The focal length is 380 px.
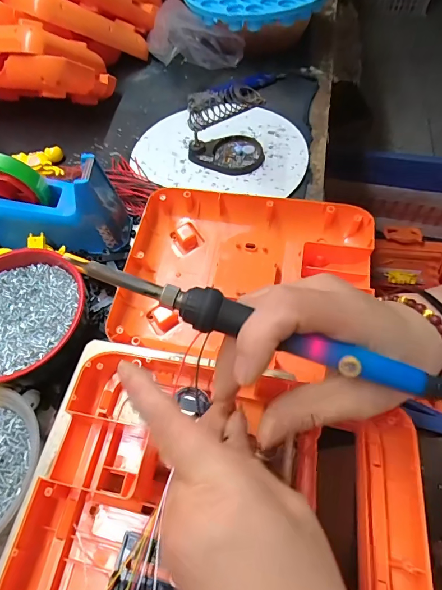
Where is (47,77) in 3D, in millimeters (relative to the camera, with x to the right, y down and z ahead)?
(-214, -267, 429)

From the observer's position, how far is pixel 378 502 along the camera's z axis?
0.824ft

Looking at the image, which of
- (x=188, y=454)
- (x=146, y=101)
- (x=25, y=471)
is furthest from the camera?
(x=146, y=101)

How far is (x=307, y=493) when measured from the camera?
0.846 ft

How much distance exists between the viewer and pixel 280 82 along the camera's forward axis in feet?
1.934

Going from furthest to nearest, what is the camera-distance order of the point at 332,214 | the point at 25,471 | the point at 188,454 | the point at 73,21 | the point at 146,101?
the point at 146,101 > the point at 73,21 > the point at 332,214 > the point at 25,471 > the point at 188,454

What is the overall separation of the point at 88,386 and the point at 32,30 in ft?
1.388

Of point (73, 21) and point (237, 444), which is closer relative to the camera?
point (237, 444)

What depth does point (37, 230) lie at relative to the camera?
38.6cm

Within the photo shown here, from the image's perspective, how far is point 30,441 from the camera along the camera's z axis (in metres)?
0.280

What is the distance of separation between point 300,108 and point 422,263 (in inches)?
27.72

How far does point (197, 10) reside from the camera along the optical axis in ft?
1.666

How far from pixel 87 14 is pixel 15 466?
588mm

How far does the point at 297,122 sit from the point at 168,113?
0.193 metres

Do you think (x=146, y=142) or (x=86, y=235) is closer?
(x=86, y=235)

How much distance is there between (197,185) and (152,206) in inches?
4.10

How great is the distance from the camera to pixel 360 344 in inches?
7.41

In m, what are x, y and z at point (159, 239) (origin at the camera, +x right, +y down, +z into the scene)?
(-0.067, -0.061, 0.402)

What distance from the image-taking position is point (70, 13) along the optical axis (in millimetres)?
486

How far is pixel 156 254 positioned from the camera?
15.38 inches

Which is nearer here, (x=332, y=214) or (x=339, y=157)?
(x=332, y=214)

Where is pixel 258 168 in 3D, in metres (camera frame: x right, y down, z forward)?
(0.048, -0.165, 0.483)

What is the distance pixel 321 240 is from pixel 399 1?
2.427m
